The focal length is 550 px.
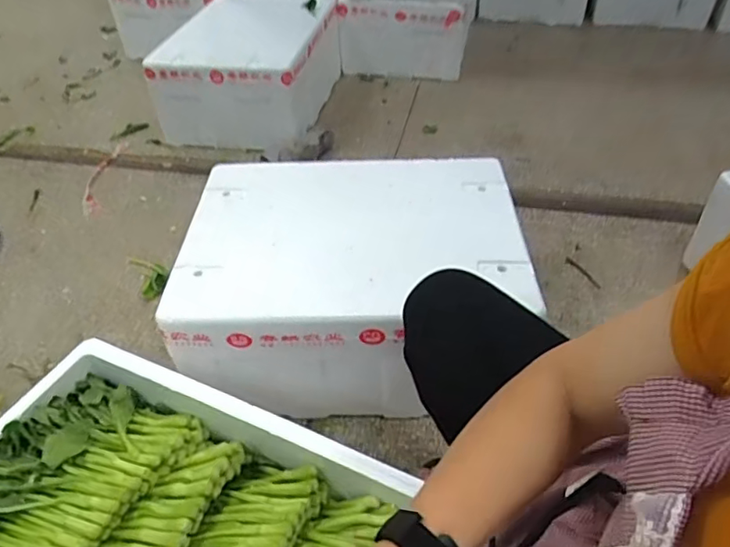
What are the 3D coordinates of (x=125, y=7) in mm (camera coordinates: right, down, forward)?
(-904, -1004, 2091)

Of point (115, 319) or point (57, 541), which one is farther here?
point (115, 319)

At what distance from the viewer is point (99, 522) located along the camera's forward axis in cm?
63.5

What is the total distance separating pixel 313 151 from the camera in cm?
159.1

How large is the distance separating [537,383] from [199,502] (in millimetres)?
449

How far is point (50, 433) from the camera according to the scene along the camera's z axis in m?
0.734

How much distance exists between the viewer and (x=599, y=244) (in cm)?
127.8

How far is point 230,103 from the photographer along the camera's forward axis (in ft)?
5.364

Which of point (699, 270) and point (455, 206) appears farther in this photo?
point (455, 206)

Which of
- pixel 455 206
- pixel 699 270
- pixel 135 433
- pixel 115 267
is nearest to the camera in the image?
pixel 699 270

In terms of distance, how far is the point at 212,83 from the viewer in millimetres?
1562

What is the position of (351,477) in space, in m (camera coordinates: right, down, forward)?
(-0.017, 0.246, 0.670)

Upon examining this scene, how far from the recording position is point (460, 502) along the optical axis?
36.0 cm

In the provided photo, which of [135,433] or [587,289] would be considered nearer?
[135,433]

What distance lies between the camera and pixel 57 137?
186.7 cm

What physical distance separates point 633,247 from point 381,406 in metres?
0.709

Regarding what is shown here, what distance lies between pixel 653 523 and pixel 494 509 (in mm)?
120

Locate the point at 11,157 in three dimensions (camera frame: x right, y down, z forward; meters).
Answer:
(-1.083, -0.355, 1.697)

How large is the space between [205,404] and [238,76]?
1.065 metres

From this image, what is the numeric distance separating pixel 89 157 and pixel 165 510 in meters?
1.352

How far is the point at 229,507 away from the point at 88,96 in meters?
1.847

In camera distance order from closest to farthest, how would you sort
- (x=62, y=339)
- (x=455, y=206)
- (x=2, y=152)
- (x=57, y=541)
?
1. (x=57, y=541)
2. (x=455, y=206)
3. (x=62, y=339)
4. (x=2, y=152)

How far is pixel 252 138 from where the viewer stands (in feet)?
5.902
